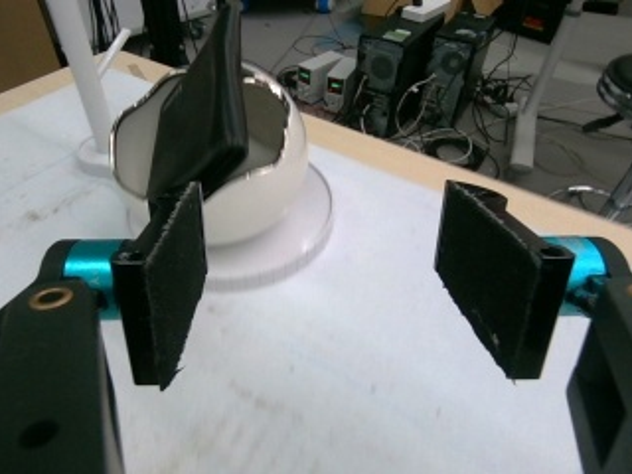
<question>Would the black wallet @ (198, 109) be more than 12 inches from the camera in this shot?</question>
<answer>No.</answer>
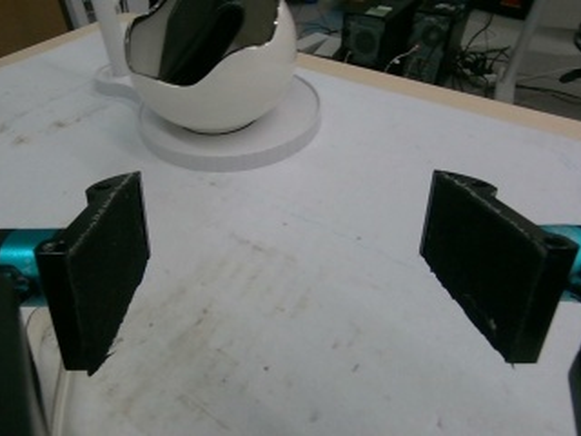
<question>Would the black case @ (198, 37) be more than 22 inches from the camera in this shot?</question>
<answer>No.</answer>
